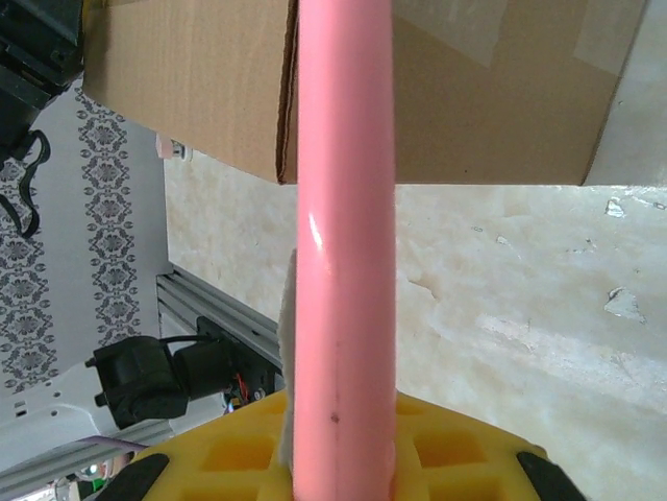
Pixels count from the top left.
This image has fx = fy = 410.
Need the farther of the spot at pixel (x=630, y=334) and the pink cutter at (x=344, y=261) from the camera.
=> When the spot at pixel (x=630, y=334) and the pink cutter at (x=344, y=261) are compared by camera distance, the farther is the spot at pixel (x=630, y=334).
Checking: how far is the spot at pixel (x=487, y=265) from my camera right now in cm?
=> Relative to the camera, the spot at pixel (x=487, y=265) sits at a depth of 23.3 centimetres.
Along the viewing direction, how far away is the spot at pixel (x=16, y=156) in cm?
=> The distance between the lens and the spot at pixel (x=16, y=156) is 23.9 centimetres.
camera to the spot at pixel (x=440, y=296) distance pls
Report lengths in cm.
=> Measured from the camera, the spot at pixel (x=440, y=296) is 26.1 centimetres away.
Depth of the spot at pixel (x=564, y=195) from the viewer in cm?
=> The camera sees the spot at pixel (x=564, y=195) at a depth of 19.7 centimetres.
What's the z-distance of the spot at pixel (x=537, y=339) from the camera in cm?
=> The camera's distance to the spot at pixel (x=537, y=339) comes out to 21.5 centimetres.
